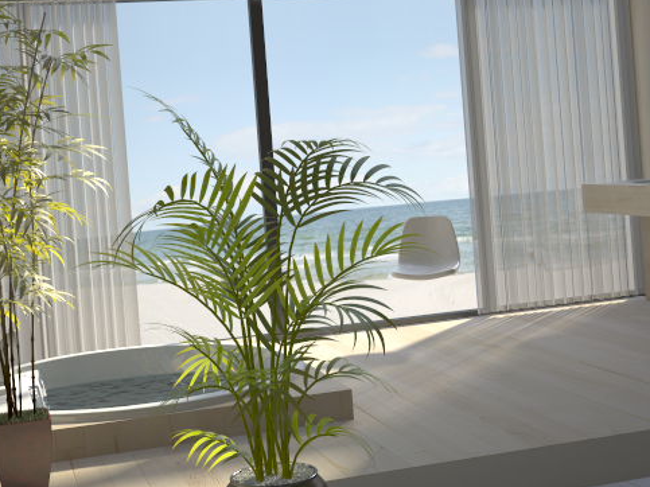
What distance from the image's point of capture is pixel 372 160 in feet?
57.7

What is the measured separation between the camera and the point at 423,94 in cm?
1755

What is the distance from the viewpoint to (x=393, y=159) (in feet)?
57.8

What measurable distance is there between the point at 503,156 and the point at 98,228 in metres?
2.51

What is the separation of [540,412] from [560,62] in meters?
3.24

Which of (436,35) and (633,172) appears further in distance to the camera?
(436,35)

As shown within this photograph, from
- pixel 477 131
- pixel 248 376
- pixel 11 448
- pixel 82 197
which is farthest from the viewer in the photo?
pixel 477 131

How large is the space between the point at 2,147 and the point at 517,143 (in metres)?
3.83

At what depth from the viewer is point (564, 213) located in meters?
7.50

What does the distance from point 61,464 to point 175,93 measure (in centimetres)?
1294

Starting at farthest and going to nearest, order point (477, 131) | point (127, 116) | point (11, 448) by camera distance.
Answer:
point (127, 116)
point (477, 131)
point (11, 448)

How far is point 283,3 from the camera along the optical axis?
56.8ft

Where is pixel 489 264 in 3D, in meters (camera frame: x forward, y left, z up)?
(7.41, -1.02, -0.13)

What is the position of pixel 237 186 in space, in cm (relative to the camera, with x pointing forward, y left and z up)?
(312, 23, 15)

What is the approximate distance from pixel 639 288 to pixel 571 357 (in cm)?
196

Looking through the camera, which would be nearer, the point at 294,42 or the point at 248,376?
the point at 248,376

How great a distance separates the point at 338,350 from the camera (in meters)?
6.65

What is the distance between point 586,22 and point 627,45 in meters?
0.32

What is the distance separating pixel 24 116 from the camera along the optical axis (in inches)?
165

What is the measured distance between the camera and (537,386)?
17.5ft

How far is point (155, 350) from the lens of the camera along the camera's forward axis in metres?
6.25

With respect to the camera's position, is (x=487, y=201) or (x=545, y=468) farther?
(x=487, y=201)

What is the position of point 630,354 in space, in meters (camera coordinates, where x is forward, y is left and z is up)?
(5.91, -1.50, -0.54)
